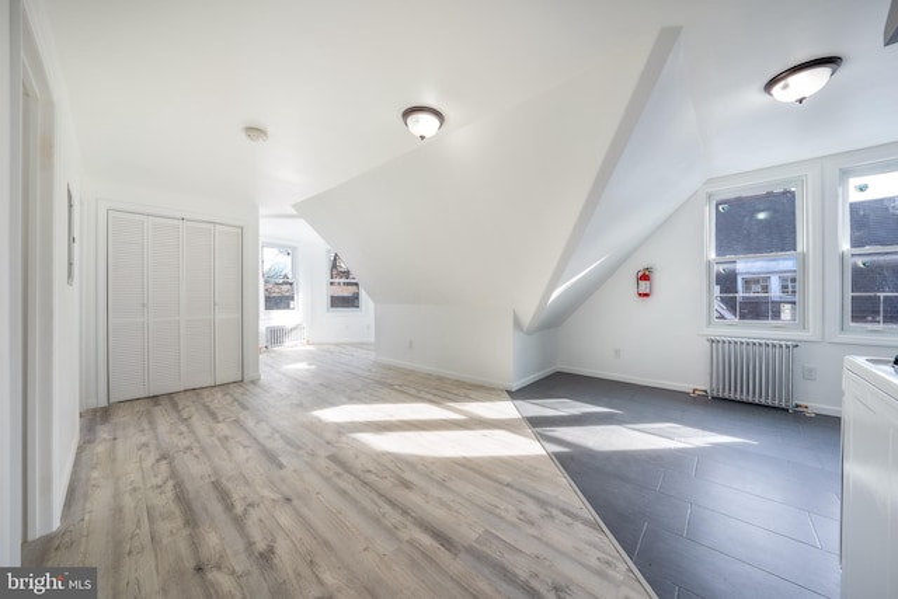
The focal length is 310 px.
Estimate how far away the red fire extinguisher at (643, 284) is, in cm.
422.3
